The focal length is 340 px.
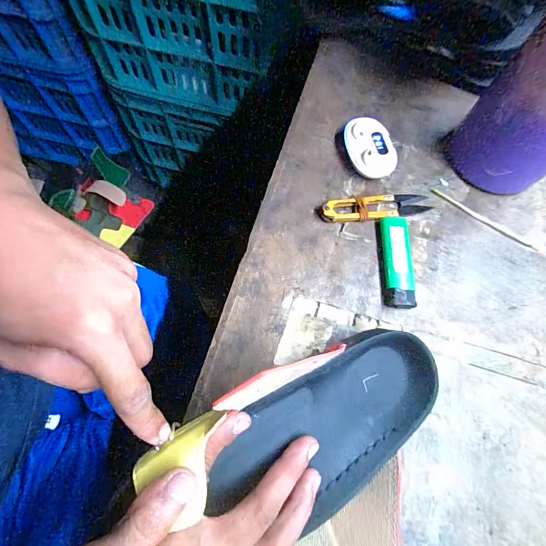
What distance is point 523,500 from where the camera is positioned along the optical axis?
23.9 cm

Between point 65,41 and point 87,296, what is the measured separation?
61.0 cm

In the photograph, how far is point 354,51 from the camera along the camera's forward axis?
37.6cm

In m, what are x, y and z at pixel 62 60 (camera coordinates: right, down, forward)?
(-0.362, -0.364, 0.587)

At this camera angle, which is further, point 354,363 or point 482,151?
point 482,151

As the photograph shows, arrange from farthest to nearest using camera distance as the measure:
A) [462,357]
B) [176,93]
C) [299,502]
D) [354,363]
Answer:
[176,93] → [462,357] → [354,363] → [299,502]

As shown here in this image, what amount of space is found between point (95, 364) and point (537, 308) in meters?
0.34

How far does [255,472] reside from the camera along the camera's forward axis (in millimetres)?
203

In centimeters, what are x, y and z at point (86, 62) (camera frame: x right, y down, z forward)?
(-32.0, -35.9, 58.6)

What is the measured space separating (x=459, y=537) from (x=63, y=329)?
0.29 metres

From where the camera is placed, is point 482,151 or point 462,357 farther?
point 482,151

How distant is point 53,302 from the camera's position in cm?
14.8

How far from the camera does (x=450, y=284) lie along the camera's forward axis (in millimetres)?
295

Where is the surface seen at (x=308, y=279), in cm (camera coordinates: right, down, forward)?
(3.0, 0.6, 28.7)

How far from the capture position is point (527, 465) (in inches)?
9.73

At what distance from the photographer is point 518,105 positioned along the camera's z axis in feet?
0.84

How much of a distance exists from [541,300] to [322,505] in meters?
0.25

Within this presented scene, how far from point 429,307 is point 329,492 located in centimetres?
16.5

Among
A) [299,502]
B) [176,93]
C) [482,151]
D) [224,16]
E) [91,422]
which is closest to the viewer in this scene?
[299,502]

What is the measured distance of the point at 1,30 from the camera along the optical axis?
550 millimetres

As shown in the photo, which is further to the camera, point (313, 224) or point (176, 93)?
point (176, 93)

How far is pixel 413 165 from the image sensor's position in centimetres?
33.2

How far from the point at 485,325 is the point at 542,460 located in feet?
0.34
